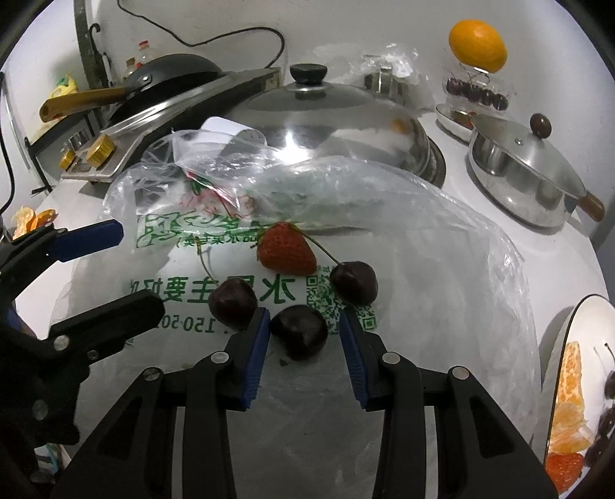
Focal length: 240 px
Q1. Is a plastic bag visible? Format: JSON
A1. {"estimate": true}

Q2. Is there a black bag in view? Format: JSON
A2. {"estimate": false}

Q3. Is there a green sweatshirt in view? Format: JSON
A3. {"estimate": false}

